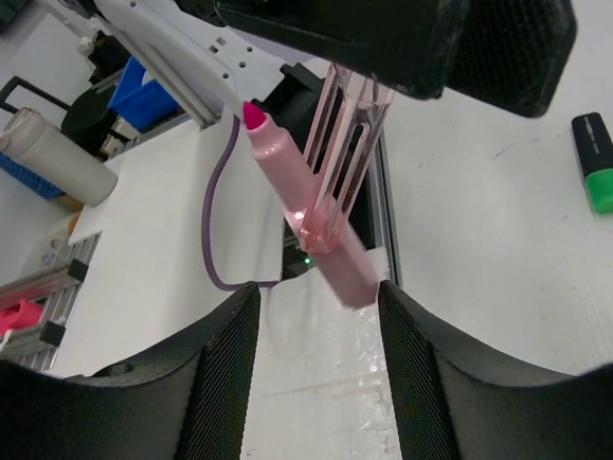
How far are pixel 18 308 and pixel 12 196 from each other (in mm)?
1863

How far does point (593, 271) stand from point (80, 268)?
69.5cm

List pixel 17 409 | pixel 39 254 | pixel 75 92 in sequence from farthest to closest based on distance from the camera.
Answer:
1. pixel 75 92
2. pixel 39 254
3. pixel 17 409

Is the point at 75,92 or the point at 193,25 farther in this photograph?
the point at 75,92

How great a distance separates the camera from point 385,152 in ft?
1.61

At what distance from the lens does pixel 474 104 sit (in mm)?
459

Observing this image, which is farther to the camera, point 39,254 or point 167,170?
point 39,254

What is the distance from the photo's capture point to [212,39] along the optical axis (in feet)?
1.22

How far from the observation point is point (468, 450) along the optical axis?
62 mm

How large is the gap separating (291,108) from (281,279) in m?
0.19

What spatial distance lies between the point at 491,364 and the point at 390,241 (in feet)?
1.15

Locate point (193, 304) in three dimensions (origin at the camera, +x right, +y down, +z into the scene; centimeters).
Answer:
(-13.8, 9.1, 51.4)

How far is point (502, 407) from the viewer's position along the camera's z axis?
0.157 feet

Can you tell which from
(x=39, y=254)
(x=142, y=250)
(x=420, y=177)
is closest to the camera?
(x=420, y=177)

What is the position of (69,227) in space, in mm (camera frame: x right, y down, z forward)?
(-1263, -14, 2251)

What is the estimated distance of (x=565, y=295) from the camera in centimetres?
30.7

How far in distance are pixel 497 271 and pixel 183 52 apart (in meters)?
0.34

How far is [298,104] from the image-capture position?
1.261 feet

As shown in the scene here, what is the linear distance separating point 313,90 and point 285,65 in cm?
3.5

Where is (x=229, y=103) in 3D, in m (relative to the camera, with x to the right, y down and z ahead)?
(-0.073, -0.119, 0.395)

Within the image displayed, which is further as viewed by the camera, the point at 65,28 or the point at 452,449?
the point at 65,28

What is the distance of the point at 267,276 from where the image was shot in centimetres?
47.8

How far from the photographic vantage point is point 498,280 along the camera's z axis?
0.34 meters
